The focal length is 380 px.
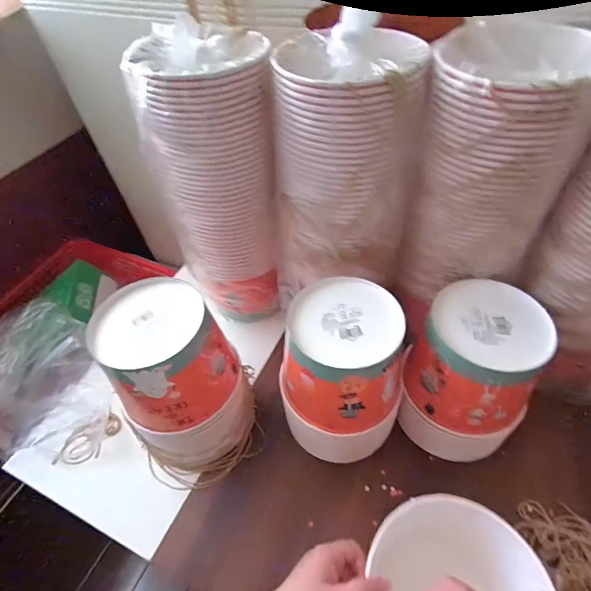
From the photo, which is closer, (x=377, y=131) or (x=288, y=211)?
(x=377, y=131)

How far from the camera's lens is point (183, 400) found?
1.478 ft

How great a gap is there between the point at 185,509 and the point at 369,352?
0.343 m

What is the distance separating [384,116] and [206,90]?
19.1 cm

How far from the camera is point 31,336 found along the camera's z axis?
71.7cm

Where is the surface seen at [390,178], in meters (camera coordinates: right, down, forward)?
(0.108, -0.132, 0.433)

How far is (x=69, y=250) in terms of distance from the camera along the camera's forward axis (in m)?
1.002

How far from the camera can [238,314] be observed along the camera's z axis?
0.712 metres

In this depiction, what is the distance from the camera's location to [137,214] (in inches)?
46.49

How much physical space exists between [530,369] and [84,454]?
0.611 meters

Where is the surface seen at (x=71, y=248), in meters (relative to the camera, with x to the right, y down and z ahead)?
(-0.586, -0.123, 1.000)

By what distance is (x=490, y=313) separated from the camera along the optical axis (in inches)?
17.69

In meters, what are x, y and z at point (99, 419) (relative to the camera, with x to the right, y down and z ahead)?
(-0.296, 0.188, 0.578)

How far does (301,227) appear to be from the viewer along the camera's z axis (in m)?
0.484

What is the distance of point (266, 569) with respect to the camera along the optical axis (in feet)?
1.585

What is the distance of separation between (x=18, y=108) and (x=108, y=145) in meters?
0.208

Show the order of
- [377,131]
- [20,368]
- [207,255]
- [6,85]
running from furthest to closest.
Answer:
[6,85] → [20,368] → [207,255] → [377,131]

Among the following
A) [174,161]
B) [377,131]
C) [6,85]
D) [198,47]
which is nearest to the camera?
[377,131]

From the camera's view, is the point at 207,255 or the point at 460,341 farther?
the point at 207,255

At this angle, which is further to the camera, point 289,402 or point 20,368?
point 20,368

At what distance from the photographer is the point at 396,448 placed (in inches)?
21.68

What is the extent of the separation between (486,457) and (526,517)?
79 millimetres

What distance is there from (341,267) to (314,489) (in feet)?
1.004
